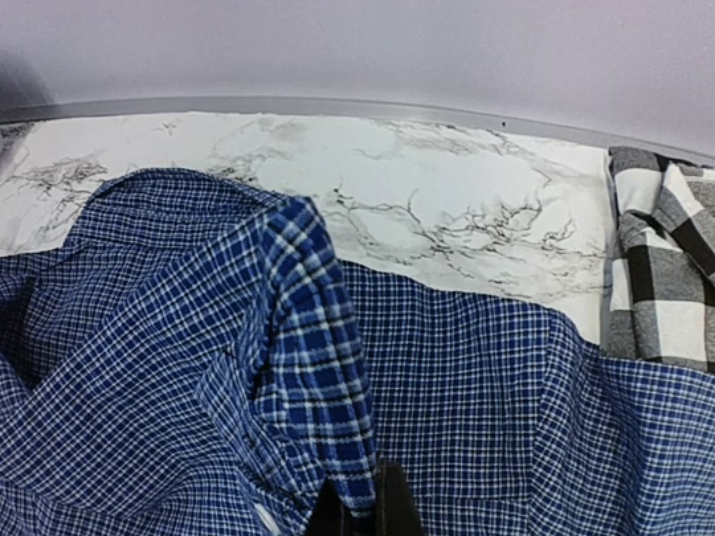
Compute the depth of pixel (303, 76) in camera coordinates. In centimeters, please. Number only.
36.2

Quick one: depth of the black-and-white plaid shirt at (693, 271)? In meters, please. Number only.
0.228

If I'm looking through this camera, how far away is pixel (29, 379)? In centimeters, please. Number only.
25.7

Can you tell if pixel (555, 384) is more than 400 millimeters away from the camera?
No

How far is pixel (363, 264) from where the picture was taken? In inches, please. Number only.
11.6

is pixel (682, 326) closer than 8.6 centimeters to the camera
No

